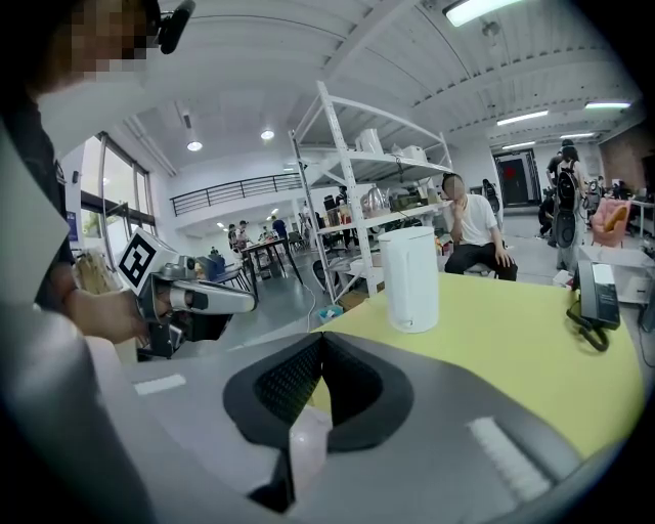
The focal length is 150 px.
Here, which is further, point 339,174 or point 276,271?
point 276,271

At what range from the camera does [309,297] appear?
1824 millimetres

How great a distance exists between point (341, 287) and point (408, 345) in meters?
1.28

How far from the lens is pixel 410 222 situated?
171.6cm

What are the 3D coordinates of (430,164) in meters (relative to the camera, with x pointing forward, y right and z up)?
(1.275, 1.082, 0.949)

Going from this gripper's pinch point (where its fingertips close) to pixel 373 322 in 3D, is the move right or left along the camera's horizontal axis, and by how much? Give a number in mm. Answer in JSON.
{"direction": "right", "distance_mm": 147}

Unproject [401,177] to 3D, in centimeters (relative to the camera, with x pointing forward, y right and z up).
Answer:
(100.9, 56.8, 58.6)

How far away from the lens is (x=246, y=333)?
4.456 feet

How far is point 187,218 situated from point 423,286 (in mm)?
7584

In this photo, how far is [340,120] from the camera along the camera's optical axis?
998 millimetres

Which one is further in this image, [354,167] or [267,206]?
[267,206]

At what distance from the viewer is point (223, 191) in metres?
5.40

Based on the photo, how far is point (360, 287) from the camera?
166.9 cm

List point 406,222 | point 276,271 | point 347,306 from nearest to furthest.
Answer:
point 347,306
point 406,222
point 276,271

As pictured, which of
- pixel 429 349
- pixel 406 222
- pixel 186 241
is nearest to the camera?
pixel 429 349

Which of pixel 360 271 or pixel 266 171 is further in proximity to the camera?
pixel 266 171

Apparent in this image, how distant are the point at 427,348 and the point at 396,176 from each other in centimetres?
184.2

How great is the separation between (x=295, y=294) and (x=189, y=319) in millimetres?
1931

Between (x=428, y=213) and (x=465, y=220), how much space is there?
1.293 feet

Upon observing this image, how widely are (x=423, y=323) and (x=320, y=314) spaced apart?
1165 mm

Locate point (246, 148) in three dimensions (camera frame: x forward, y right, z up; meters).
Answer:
(5.357, -3.314, 4.539)

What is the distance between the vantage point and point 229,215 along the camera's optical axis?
562.8 centimetres

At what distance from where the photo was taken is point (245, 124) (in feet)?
12.85

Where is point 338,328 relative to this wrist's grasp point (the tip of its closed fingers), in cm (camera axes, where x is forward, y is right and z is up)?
(33.6, 4.7, -16.3)

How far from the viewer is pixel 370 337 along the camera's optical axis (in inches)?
14.51

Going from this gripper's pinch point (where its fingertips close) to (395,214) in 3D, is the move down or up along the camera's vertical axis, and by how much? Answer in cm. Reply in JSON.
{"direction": "up", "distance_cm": 34.5}

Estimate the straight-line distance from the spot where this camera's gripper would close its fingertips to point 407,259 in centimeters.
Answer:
26.0
